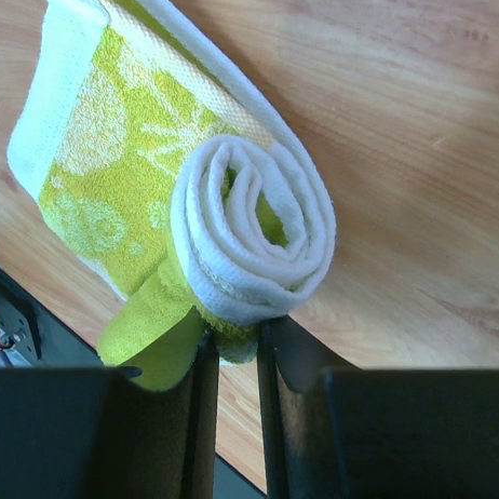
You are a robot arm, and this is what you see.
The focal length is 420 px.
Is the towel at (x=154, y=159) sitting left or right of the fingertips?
left
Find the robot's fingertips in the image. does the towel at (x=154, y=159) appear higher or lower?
higher
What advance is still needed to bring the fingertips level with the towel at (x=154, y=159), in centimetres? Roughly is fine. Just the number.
3
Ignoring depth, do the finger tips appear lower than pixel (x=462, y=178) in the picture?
yes
